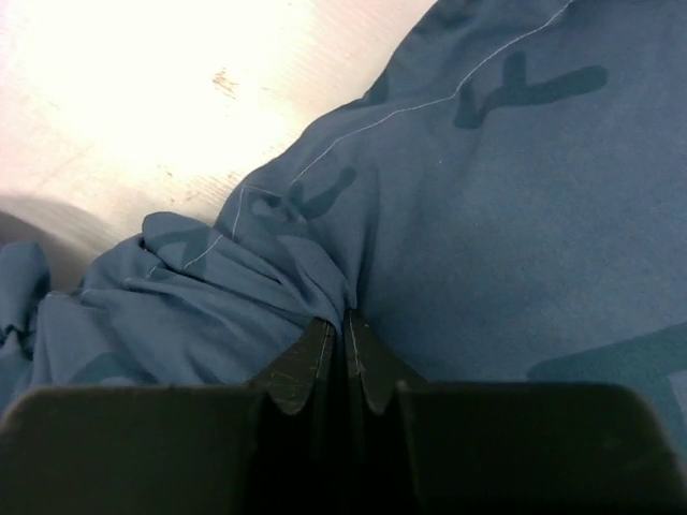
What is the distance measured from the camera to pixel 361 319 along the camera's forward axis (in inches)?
4.97

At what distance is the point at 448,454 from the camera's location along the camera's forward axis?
29 millimetres

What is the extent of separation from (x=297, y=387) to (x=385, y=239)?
0.095 meters

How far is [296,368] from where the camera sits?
88 mm

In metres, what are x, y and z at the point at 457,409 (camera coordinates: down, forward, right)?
(0.012, 0.032, 0.009)

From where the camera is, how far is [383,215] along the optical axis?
16.4 centimetres

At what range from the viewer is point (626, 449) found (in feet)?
0.097

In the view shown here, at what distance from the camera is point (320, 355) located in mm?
98

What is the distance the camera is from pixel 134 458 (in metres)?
0.030

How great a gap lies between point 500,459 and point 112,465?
27 mm

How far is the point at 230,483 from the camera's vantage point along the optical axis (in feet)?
0.113

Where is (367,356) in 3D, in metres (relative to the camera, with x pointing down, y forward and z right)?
(0.023, 0.095, 0.006)

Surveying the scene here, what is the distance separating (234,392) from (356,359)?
0.190 feet

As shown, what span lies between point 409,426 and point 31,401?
0.096ft

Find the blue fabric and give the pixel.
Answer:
[321, 280]
